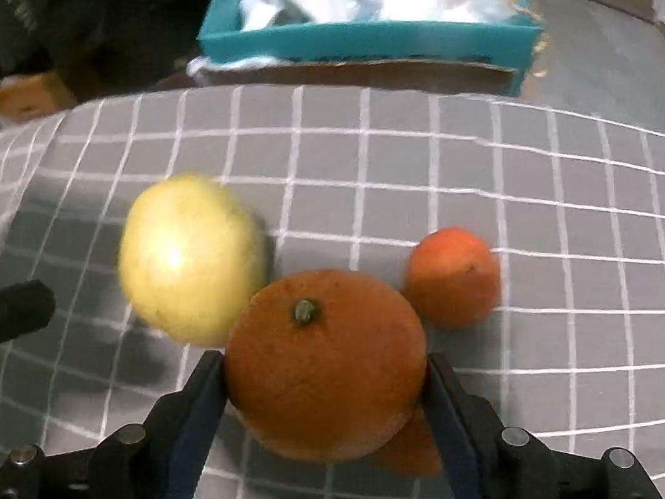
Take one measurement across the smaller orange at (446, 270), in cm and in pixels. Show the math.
Real size ≈ 4.4 cm
Edges: (423, 238), (481, 318)
Apparent size = √((481 - 423)² + (318 - 238)²) = 99 px
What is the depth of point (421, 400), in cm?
10.5
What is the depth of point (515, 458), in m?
0.06
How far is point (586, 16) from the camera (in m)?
0.92
